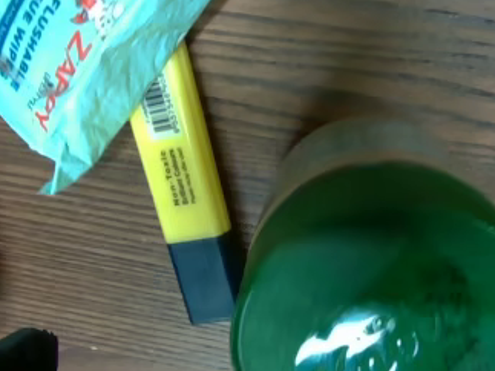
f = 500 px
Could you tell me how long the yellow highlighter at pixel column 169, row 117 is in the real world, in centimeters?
Roughly 8.8 centimeters at its longest.
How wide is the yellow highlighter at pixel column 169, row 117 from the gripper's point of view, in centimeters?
Best guess: 2.3 centimeters.
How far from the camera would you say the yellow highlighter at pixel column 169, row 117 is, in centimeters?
Maybe 16.4 centimeters.
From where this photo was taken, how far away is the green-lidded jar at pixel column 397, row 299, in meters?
About 0.082 meters.
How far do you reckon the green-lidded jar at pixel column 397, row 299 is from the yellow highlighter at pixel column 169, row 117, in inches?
The distance is about 4.2 inches.
